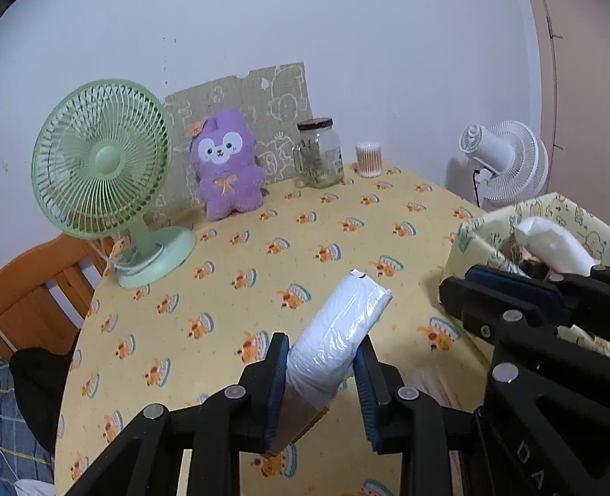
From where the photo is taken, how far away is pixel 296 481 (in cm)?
14.4

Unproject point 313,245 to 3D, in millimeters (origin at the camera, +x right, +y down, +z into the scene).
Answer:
(12, -3, 391)

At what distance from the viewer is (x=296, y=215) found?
0.482 meters

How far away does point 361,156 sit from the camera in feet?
1.849

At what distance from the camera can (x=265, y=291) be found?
0.329 meters

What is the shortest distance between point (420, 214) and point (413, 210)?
0.055 ft

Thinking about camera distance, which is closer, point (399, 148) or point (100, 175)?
point (100, 175)

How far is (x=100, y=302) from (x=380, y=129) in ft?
2.473

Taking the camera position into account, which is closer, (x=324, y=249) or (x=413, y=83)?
(x=324, y=249)

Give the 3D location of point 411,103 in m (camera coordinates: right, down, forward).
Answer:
(0.289, -0.412, 0.646)

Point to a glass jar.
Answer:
(320, 153)

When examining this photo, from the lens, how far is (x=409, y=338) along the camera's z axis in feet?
0.764

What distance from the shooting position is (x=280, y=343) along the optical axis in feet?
0.358

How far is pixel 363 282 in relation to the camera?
0.388ft

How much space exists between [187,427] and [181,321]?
0.908 feet

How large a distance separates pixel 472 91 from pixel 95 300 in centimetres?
115.3

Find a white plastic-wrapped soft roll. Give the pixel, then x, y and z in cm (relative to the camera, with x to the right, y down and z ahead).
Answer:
[342, 338], at (1.5, 3.7, 10.8)

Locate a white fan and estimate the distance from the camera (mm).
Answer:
(506, 160), 592 mm

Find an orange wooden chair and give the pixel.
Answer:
(28,298)

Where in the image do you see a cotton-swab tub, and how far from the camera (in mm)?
[368, 160], 563 mm

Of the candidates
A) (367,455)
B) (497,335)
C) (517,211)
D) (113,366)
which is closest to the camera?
(497,335)

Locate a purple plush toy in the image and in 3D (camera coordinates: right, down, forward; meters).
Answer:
[227, 168], at (-0.149, -0.153, 0.495)

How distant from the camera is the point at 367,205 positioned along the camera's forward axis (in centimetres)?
46.6
